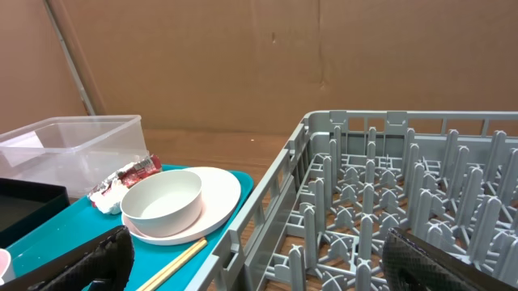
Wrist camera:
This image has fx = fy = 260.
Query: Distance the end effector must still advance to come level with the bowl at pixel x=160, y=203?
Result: About 280mm
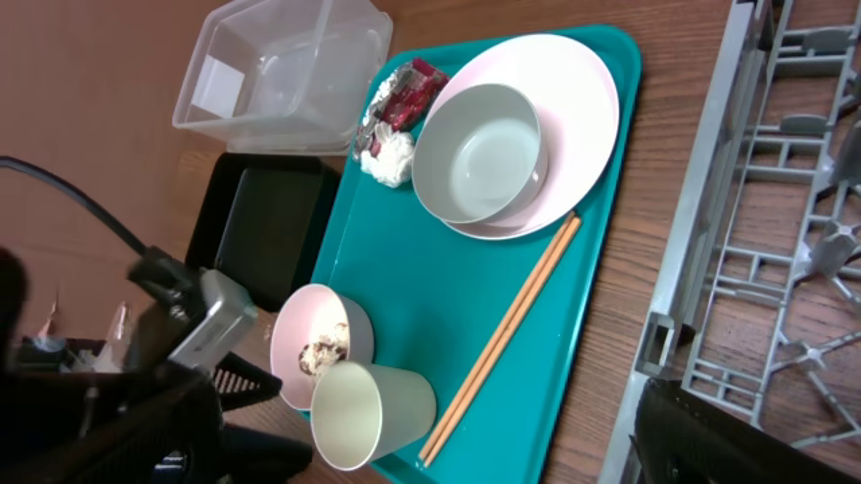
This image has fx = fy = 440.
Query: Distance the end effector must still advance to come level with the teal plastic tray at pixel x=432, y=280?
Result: About 288mm
